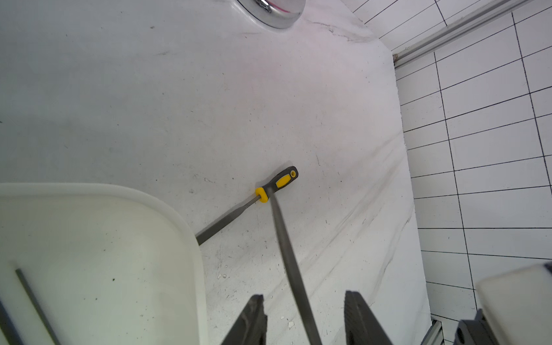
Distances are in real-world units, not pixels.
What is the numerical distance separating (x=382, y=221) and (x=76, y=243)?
0.455 m

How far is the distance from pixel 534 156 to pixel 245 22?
0.659 meters

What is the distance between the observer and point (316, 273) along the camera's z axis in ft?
0.987

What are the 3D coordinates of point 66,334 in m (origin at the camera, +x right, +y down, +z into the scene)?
(-0.133, 0.097, 0.153)

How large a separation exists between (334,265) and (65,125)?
1.079 feet

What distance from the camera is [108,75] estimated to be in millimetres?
195

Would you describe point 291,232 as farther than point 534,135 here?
No

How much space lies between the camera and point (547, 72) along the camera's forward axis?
1.443 feet

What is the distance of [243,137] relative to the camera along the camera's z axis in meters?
0.266

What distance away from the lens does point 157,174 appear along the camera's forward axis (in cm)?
20.3

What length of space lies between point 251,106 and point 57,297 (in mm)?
225

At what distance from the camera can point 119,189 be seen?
7.25 inches

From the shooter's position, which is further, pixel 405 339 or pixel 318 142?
pixel 405 339

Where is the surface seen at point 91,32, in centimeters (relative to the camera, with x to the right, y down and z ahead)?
(-14.6, -10.5, 19.3)

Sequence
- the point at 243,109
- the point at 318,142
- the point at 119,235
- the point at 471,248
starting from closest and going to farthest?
the point at 119,235, the point at 243,109, the point at 318,142, the point at 471,248

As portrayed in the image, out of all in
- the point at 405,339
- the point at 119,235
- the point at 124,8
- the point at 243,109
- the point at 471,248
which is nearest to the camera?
the point at 119,235

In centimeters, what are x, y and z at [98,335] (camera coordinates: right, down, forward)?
(-12.1, 10.5, 16.2)

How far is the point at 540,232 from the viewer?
1.408 feet

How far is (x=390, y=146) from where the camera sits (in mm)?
521

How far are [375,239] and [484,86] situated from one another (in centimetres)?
49.0

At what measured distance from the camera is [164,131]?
21.3 centimetres

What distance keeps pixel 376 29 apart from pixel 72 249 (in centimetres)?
68.8

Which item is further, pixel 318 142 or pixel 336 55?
pixel 336 55
